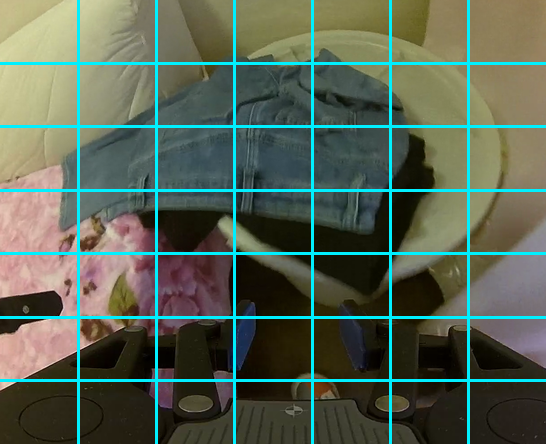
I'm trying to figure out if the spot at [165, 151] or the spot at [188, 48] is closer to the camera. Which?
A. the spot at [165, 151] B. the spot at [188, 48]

A. the spot at [165, 151]

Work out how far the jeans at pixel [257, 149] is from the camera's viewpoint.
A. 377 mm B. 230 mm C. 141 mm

A. 377 mm

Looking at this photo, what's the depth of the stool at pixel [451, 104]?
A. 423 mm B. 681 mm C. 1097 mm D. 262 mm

A. 423 mm

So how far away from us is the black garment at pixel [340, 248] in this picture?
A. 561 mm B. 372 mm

B. 372 mm

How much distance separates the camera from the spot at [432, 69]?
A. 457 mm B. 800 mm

A. 457 mm

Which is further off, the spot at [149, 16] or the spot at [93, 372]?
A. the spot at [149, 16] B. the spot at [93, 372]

A. the spot at [149, 16]

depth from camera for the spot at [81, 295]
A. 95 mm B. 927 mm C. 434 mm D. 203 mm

C. 434 mm

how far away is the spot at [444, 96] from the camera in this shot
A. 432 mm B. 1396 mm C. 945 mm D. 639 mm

A. 432 mm

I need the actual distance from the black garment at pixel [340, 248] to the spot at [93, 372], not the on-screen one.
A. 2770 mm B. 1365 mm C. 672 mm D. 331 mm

D. 331 mm

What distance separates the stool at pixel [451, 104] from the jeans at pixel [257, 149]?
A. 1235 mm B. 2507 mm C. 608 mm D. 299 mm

D. 299 mm

